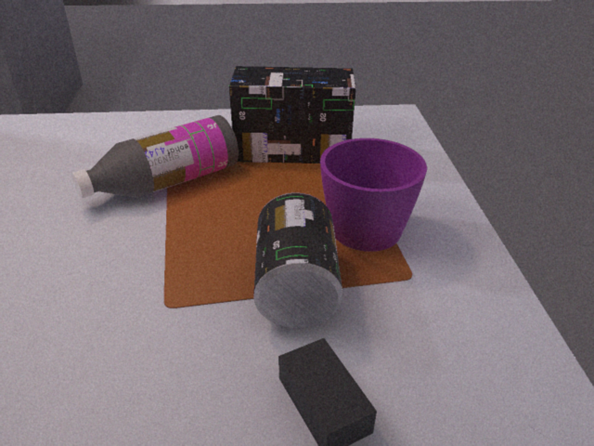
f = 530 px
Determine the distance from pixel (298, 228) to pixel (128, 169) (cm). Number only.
23.3
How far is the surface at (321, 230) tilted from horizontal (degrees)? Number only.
37
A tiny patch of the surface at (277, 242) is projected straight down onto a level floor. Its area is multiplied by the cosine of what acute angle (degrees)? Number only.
28
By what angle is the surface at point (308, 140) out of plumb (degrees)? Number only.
0
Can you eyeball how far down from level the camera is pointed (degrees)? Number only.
37
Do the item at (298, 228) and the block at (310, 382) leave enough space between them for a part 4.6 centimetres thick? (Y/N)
N
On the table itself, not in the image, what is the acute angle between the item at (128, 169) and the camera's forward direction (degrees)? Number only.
54
